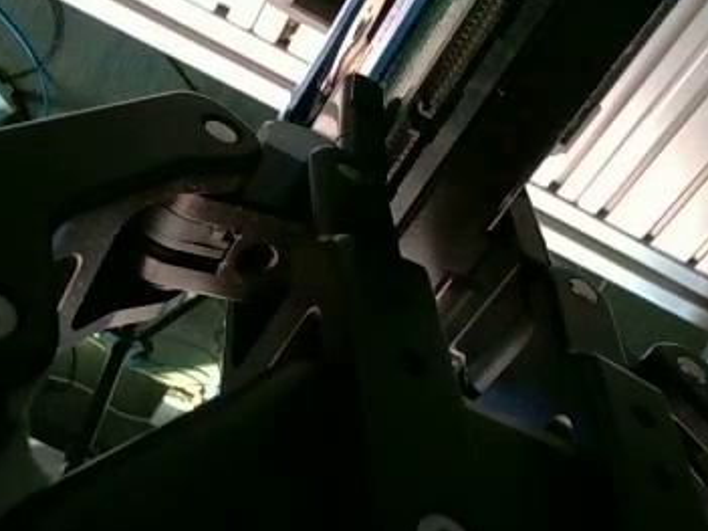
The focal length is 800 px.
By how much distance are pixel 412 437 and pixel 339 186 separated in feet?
0.15

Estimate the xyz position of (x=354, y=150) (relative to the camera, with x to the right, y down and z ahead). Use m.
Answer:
(0.000, -0.018, 0.124)

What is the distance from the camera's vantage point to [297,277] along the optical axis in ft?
0.34

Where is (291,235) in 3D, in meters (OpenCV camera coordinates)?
(-0.009, -0.004, 0.113)

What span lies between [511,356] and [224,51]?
0.39m

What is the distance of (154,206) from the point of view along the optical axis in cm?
10.5

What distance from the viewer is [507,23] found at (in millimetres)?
125

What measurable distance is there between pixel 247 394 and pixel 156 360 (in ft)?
5.46

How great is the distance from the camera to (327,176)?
0.11m

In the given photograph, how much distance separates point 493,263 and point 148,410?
1.74m

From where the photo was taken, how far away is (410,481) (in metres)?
0.07

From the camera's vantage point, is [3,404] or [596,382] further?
[596,382]

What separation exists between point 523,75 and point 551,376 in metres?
0.05

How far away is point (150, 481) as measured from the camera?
70mm

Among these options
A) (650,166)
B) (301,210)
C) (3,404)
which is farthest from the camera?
(650,166)

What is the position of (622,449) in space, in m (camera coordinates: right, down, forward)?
(0.030, 0.020, 0.091)

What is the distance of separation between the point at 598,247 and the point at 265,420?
0.50 metres

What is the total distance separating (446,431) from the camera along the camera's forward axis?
8.1 cm

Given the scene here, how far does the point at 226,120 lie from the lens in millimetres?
113

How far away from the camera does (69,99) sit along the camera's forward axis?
1393mm

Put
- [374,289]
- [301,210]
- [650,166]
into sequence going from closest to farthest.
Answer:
[374,289] < [301,210] < [650,166]

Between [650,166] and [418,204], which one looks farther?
[650,166]

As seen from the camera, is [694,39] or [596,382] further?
[694,39]
